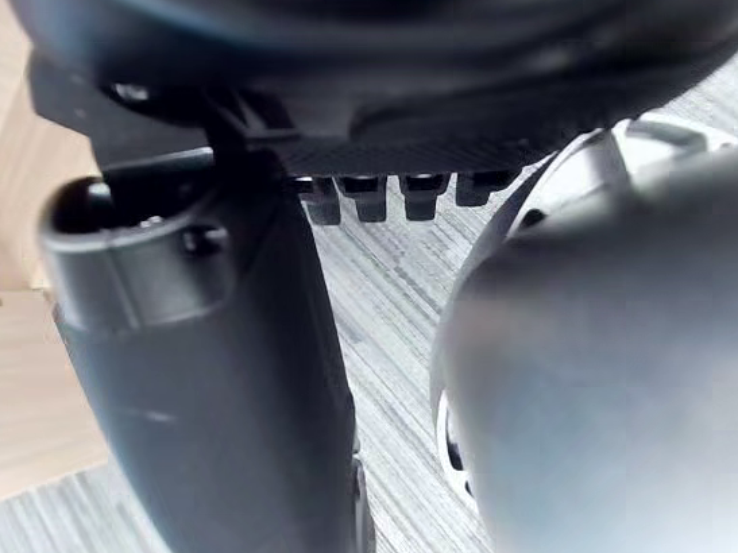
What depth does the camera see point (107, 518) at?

Roughly 36.1in from the viewpoint.

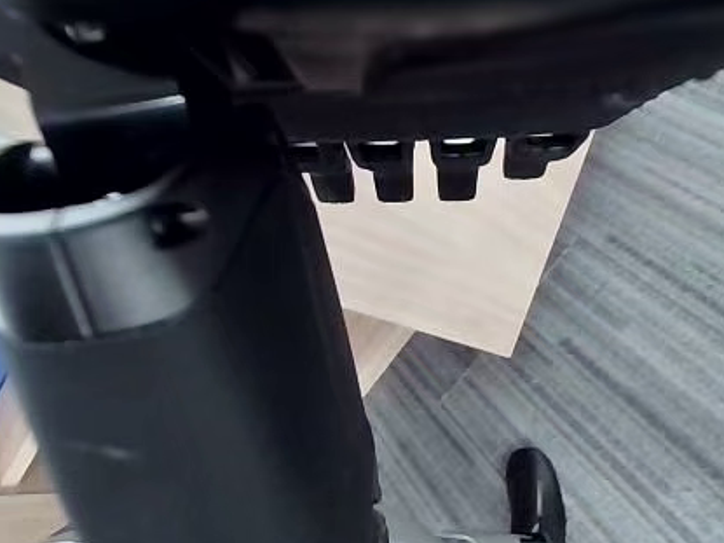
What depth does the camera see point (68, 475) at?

Roughly 2.3in from the viewpoint.

